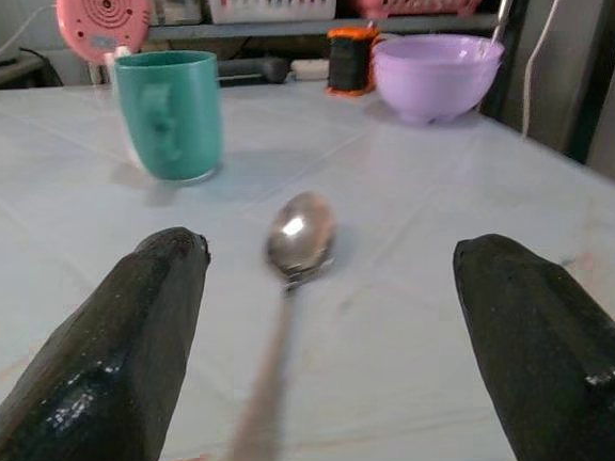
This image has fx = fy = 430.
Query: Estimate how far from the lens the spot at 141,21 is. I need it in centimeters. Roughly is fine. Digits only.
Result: 67
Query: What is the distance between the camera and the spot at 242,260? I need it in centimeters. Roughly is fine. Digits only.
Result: 25
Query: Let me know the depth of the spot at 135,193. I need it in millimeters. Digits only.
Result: 337
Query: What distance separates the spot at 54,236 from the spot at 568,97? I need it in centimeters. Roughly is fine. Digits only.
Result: 78
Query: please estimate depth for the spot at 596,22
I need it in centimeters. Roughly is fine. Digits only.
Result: 66
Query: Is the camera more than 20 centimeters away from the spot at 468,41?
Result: yep
